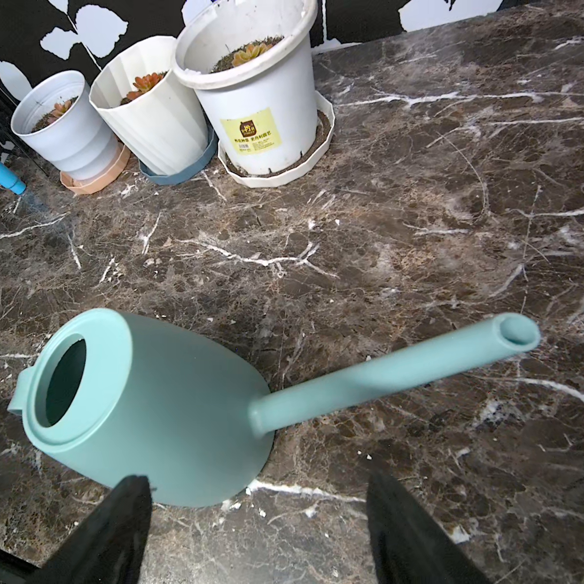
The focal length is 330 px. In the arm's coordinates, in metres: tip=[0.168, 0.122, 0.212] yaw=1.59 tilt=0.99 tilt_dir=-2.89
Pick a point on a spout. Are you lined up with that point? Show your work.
Spout: pixel (506, 335)
Where the gripper would land if lowered straight down: (337, 488)
Offset right in the picture ~ 0.085 m
Offset up in the picture ~ 0.047 m
Picture right, in the arm's axes = (cos(yaw), sin(yaw)) = (cos(1.59), sin(1.59)) = (-0.019, 1.000)
Picture up, in the arm's axes = (-sin(yaw), cos(yaw)) = (-1.000, -0.019)
Move = offset right * picture right + offset up * picture up = 0.085 * (-0.019, 1.000) + 0.047 * (-1.000, -0.019) = (-0.049, 0.084) m
Target = tip + move = (0.168, 0.122) + (-0.049, 0.084) = (0.119, 0.206) m
Distance to move = sqrt((-0.049)**2 + 0.084**2) = 0.097 m
Lined up (within 0.02 m)? 0.097 >= 0.02, so no
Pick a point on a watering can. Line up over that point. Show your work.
Watering can: pixel (136, 398)
Where the gripper would land if lowered straight down: (337, 488)
Offset right in the picture ~ -0.083 m
Offset up in the picture ~ 0.039 m
Picture right, in the arm's axes = (cos(yaw), sin(yaw)) = (cos(1.59), sin(1.59)) = (-0.019, 1.000)
Picture up, in the arm's axes = (-sin(yaw), cos(yaw)) = (-1.000, -0.019)
Move = offset right * picture right + offset up * picture up = -0.083 * (-0.019, 1.000) + 0.039 * (-1.000, -0.019) = (-0.037, -0.084) m
Target = tip + move = (0.168, 0.122) + (-0.037, -0.084) = (0.131, 0.038) m
Distance to move = sqrt((-0.037)**2 + (-0.084)**2) = 0.092 m
Lined up before the move (within 0.02 m)? 0.092 >= 0.02, so no
